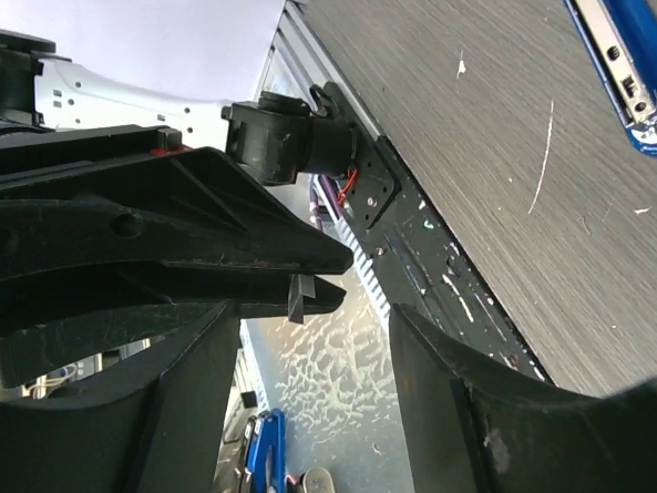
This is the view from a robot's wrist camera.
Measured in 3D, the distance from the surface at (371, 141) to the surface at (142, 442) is 44 cm.
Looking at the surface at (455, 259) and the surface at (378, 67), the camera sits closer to the surface at (455, 259).
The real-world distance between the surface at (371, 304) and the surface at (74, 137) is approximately 37 cm.
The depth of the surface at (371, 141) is 47 cm.
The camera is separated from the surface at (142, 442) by 7 cm.
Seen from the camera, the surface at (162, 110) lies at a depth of 42 cm.
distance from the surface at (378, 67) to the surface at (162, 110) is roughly 23 cm
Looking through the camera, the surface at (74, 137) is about 15 cm away.
